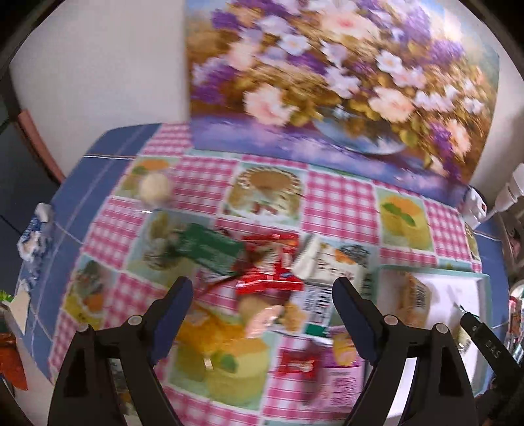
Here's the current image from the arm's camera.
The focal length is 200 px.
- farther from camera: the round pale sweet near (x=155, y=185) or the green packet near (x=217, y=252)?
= round pale sweet
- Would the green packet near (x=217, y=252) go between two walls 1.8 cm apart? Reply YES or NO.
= NO
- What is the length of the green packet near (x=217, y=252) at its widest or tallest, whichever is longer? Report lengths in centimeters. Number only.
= 8.6
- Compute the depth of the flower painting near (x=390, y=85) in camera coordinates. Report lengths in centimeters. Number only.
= 20.7
